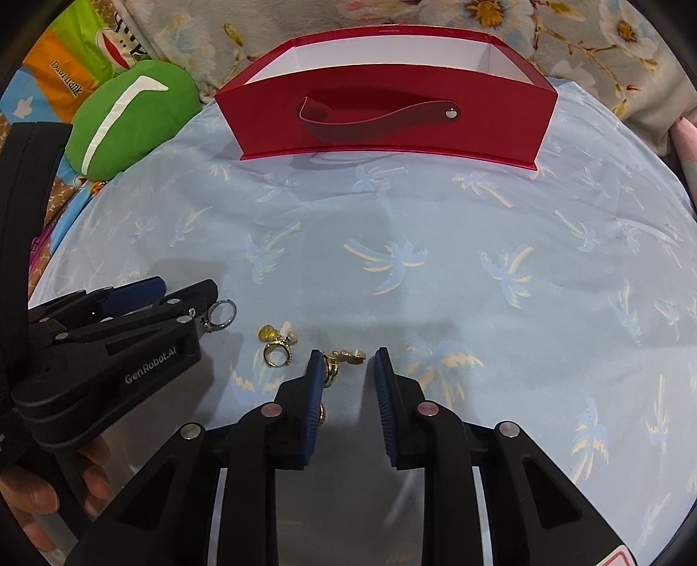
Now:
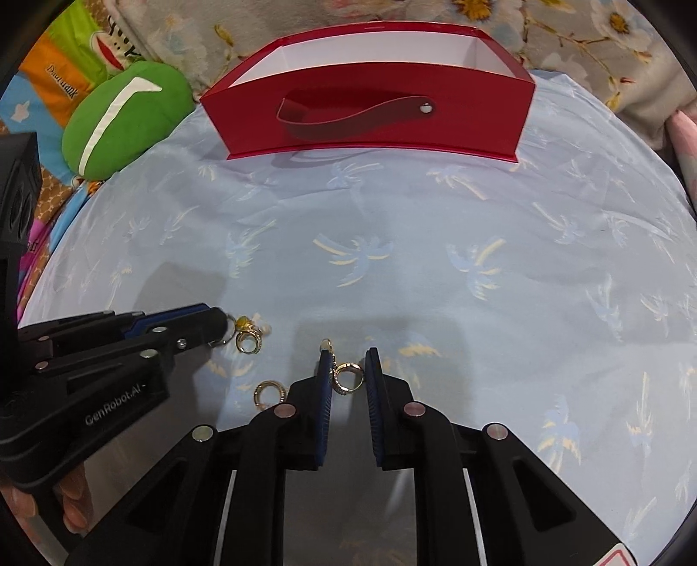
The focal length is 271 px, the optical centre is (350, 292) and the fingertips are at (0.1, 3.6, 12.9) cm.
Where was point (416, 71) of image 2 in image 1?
[439, 75]
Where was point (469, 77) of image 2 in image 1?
[492, 83]
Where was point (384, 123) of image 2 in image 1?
[408, 126]
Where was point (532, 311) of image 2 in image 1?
[562, 318]
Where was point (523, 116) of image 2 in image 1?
[544, 124]
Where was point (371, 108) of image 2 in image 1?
[398, 110]
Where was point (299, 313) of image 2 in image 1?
[332, 321]
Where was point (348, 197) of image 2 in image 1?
[375, 201]
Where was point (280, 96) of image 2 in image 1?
[301, 95]
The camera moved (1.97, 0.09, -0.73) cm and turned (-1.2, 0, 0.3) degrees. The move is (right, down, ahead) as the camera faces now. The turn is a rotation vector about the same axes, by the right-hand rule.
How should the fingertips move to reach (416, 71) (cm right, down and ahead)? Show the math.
Same point in image 1: (439, 75)
Lens distortion: too large to triangulate
Depth by eye ~ 15.8 cm
Right of the camera ~ 5.3 cm
Down from the camera ~ -17.7 cm
From the fingertips = (right, down, depth) - fingertips = (5.3, -17.7, 15.8) - (0.1, 3.6, 12.9) = (5.2, -21.3, 2.9) cm
Between the fingers? no
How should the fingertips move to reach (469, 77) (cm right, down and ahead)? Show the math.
Same point in image 1: (492, 83)
Lens distortion: too large to triangulate
Depth by eye ~ 14.9 cm
Right of the camera ~ 9.6 cm
Down from the camera ~ -17.3 cm
From the fingertips = (right, down, depth) - fingertips = (9.6, -17.3, 14.9) - (0.1, 3.6, 12.9) = (9.5, -20.9, 2.0) cm
Between the fingers? no
